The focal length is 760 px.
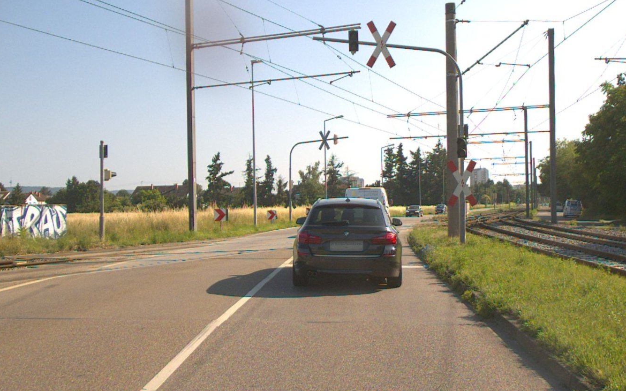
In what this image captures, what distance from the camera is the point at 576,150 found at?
57.4m

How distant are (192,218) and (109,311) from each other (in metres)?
20.8

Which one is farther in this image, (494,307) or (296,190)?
(296,190)

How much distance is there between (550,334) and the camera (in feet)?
23.5

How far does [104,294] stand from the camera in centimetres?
1163

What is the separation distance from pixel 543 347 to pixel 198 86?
25132 millimetres

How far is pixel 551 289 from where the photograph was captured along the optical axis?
9.86 meters

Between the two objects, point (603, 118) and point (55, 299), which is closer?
point (55, 299)

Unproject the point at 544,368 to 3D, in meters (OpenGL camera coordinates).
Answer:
(2.10, -1.50, -6.79)

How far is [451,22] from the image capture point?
965 inches

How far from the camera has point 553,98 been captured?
50.2 metres

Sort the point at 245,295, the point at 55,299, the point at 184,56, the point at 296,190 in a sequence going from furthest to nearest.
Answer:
the point at 296,190, the point at 184,56, the point at 245,295, the point at 55,299

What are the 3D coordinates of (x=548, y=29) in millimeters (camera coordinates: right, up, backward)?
(15838, 10659, -50230)

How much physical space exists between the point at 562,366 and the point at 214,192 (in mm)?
27147

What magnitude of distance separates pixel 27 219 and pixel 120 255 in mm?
5498

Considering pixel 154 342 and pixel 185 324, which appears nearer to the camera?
pixel 154 342

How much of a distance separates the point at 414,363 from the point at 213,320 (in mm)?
3141

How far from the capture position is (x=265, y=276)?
14354 mm

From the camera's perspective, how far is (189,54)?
30.9 meters

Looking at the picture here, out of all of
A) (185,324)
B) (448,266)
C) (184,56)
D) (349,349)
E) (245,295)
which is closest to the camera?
(349,349)

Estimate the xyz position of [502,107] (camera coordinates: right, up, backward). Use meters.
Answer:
(12.94, 5.74, -51.08)

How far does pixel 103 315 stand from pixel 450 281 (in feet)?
20.7

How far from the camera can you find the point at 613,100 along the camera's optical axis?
55339 millimetres
